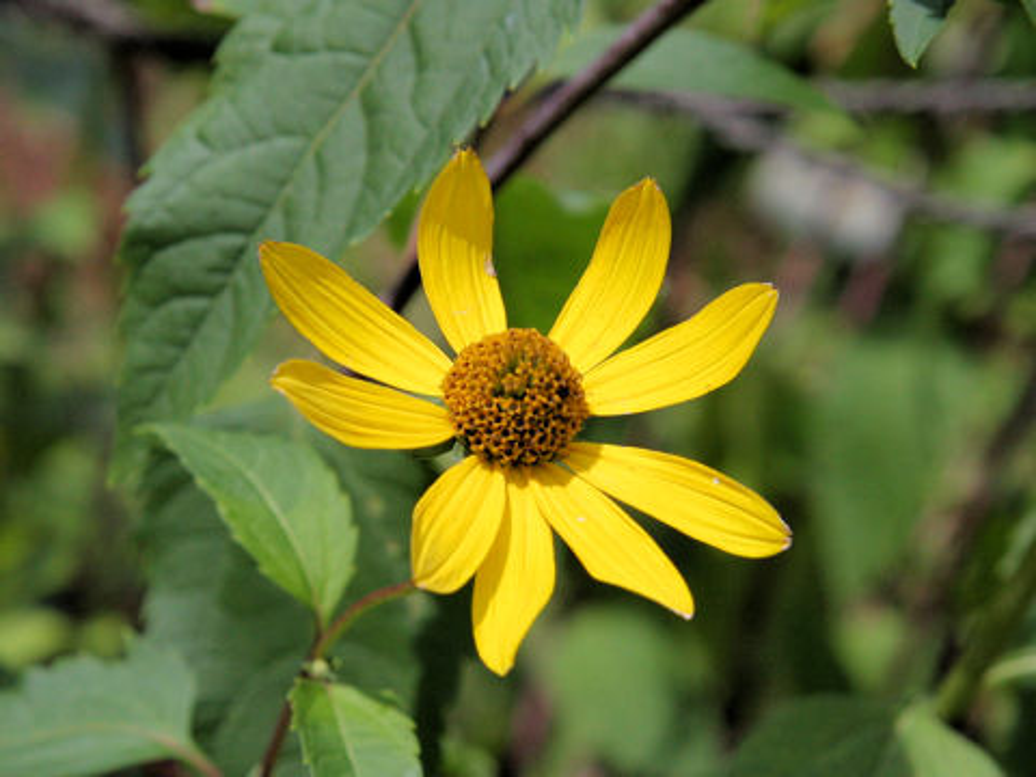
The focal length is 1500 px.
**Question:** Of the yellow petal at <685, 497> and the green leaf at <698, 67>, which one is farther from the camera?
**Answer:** green leaf

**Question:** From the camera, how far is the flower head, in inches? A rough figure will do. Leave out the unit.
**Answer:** 6

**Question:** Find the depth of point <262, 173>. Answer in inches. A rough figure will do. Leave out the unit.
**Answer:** 6

